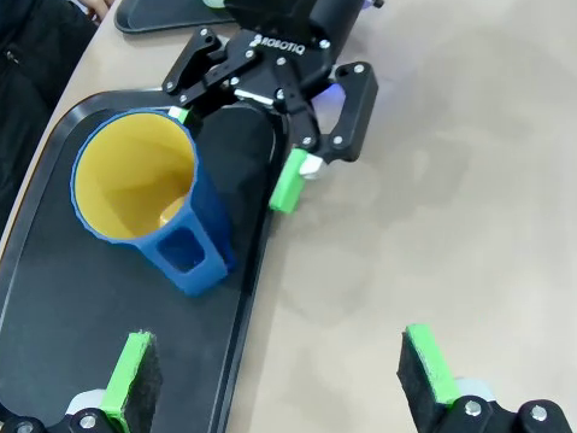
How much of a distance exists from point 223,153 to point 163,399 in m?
0.207

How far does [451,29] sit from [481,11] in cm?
4.7

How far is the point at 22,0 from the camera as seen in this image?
0.432 m

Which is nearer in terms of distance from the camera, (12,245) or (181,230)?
(181,230)

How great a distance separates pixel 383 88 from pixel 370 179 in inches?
3.60

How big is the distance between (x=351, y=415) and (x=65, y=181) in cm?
34.4

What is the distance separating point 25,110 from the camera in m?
0.466

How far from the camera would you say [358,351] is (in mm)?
284

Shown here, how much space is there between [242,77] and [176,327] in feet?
0.618

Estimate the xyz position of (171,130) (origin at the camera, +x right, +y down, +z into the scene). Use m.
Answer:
(-0.072, -0.053, 0.260)

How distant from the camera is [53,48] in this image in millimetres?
493

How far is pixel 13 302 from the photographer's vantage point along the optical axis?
1.178 ft

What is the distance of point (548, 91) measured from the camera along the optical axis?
33.1 centimetres

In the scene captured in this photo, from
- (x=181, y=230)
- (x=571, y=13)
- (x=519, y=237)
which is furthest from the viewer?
(x=571, y=13)

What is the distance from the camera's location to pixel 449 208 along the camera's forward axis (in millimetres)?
310

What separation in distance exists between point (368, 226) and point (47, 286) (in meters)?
0.289

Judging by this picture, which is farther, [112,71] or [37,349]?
[112,71]

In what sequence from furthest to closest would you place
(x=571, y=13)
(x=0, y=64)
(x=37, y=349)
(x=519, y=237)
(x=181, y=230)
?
(x=0, y=64) > (x=571, y=13) > (x=37, y=349) > (x=519, y=237) > (x=181, y=230)

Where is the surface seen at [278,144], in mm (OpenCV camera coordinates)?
(-8, -60, 359)

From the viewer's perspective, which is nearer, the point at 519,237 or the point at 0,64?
the point at 519,237

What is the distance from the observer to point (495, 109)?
1.099 feet

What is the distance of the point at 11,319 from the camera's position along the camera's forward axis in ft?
1.156

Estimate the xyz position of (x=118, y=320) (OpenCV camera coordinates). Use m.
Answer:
(-0.137, 0.084, 0.327)
